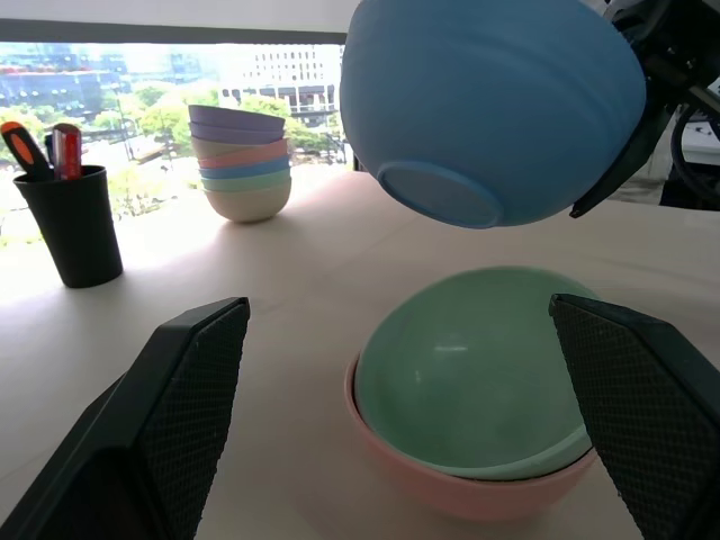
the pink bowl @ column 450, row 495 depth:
17.5 centimetres
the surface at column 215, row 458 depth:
8.1 centimetres
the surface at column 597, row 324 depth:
8.4 centimetres
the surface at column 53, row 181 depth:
42.3 centimetres
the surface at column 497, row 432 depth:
24.2 centimetres
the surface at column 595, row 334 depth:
8.5 centimetres
